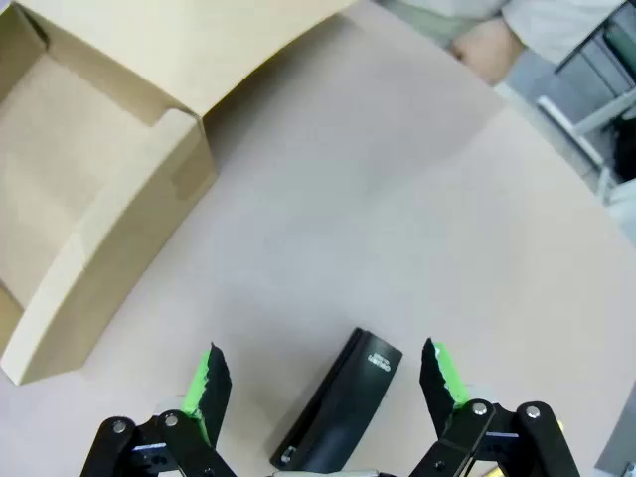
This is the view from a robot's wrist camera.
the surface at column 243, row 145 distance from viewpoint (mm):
264
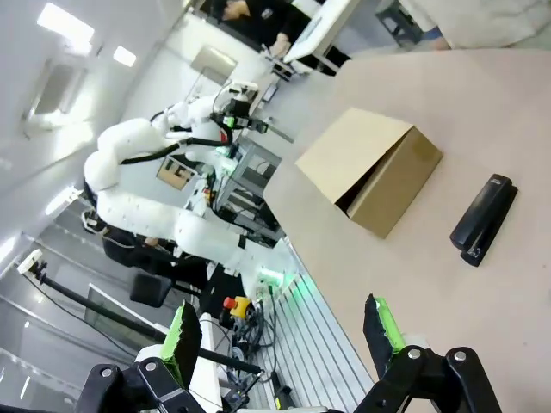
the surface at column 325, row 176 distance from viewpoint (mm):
556
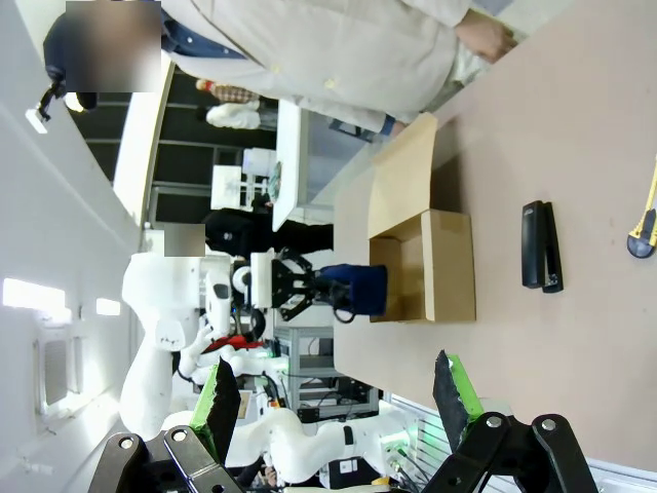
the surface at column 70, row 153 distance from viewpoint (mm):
2638
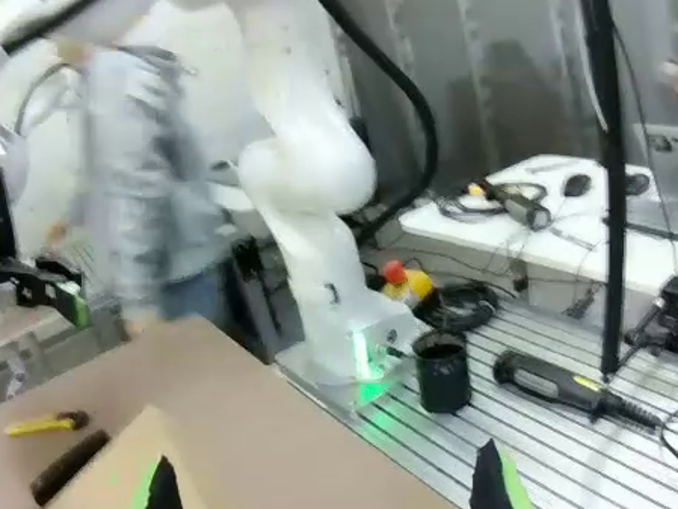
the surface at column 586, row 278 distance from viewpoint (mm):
853
